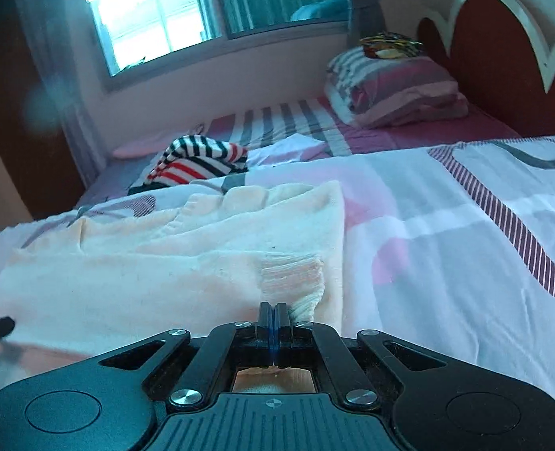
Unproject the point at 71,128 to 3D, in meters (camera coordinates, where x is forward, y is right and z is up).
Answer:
(1.485, -1.297, 0.632)

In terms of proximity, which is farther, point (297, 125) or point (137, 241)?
point (297, 125)

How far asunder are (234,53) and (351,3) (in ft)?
2.383

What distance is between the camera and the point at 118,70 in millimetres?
1566

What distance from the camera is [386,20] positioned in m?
1.333

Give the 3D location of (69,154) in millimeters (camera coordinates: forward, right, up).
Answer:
(1626, -1404, 501)

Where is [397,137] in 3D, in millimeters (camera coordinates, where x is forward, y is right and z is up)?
(962, 423, 314)

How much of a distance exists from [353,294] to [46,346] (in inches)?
7.89

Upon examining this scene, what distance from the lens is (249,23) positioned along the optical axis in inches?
58.82

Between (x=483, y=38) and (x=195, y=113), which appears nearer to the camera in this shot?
(x=483, y=38)

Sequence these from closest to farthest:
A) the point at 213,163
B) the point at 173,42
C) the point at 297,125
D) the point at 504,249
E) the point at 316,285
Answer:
the point at 316,285, the point at 504,249, the point at 213,163, the point at 297,125, the point at 173,42

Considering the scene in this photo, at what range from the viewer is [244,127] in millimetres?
1392

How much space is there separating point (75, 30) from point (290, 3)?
139.0 centimetres

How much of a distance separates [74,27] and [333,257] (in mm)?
2140

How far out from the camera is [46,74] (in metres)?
1.235

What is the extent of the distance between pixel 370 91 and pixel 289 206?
1.010m

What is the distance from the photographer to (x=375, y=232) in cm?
20.1

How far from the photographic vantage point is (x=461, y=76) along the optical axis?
1.089 meters

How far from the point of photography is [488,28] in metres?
0.769

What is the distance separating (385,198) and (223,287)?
0.152 metres

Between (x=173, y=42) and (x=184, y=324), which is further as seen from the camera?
(x=173, y=42)

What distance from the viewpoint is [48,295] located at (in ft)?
0.595

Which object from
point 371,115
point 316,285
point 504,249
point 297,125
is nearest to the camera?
point 316,285
